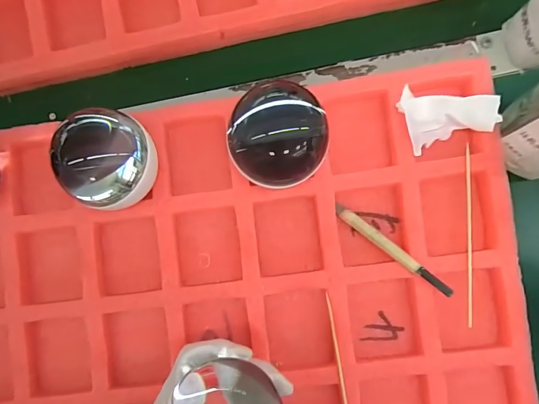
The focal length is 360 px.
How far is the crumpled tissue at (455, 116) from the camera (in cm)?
29.2
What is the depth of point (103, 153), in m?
0.246
